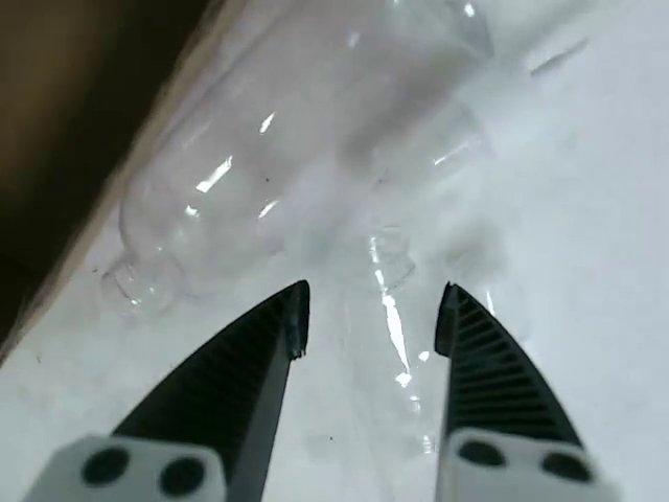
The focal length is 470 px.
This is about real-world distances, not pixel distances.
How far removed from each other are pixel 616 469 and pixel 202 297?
7.52 inches

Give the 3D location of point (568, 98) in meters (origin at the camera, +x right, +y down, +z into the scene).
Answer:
(0.072, -0.044, 0.144)

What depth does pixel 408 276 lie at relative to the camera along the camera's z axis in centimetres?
16.3

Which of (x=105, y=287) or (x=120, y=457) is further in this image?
(x=105, y=287)

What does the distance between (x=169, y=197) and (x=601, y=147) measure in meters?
0.137

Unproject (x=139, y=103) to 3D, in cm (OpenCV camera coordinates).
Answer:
(-5.5, -4.1, 13.8)

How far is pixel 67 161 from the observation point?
143 millimetres

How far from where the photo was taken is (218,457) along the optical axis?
3.05 inches

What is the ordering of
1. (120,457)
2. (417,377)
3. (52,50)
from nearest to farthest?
1. (120,457)
2. (52,50)
3. (417,377)

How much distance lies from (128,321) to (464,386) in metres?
0.119

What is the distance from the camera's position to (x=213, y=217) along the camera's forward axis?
152 millimetres

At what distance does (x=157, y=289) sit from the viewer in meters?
0.161

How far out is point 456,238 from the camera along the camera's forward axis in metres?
0.159

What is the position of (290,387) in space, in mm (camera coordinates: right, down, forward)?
(-15, 54, 179)

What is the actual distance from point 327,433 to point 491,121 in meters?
0.131

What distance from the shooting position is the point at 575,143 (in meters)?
0.149

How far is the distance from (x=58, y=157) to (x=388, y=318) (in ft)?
0.387

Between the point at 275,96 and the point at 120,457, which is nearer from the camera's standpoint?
the point at 120,457

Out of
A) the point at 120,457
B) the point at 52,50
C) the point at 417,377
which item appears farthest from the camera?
the point at 417,377

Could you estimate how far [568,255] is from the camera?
16.5 cm

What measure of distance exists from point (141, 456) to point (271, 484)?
139 mm

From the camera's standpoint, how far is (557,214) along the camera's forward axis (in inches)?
6.24
